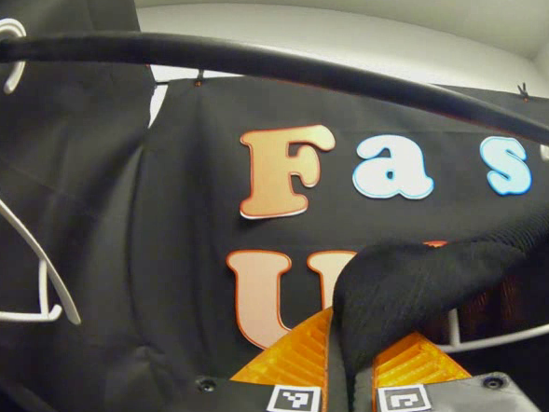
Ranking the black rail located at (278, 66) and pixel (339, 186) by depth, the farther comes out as pixel (339, 186).
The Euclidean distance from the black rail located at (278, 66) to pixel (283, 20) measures 165.0 centimetres.
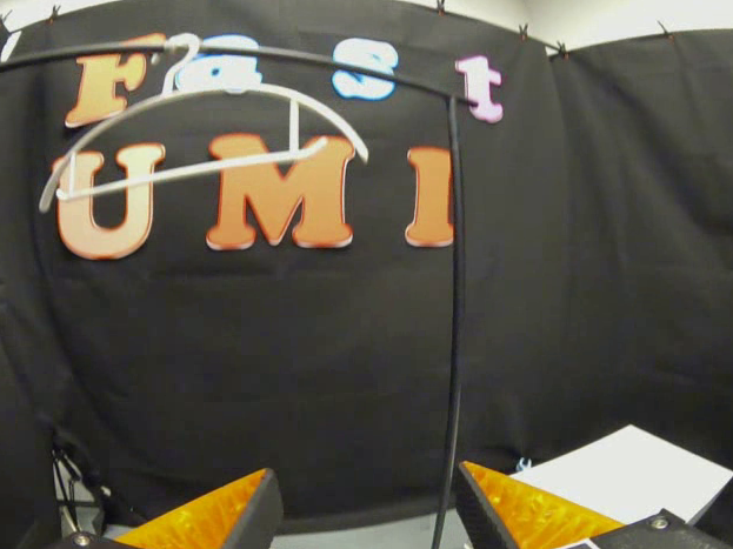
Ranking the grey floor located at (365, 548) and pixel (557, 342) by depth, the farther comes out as pixel (557, 342).
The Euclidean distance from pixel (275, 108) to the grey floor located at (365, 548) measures 161.4 centimetres.
